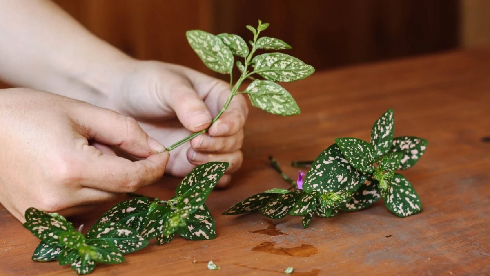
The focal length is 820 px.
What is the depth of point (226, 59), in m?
0.614
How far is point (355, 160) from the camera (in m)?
0.595
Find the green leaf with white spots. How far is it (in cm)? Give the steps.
Pixel: (332, 173)
Edge pixels: (306, 174), (364, 176)
Size in pixels = √((364 − 306)² + (176 − 174)²) = 58 px
Real size ≈ 4.2 cm
Distance = focal length × real size ÷ size in pixels = 820 × 4.2 ÷ 58 = 59.4 cm
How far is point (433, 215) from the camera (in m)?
0.624
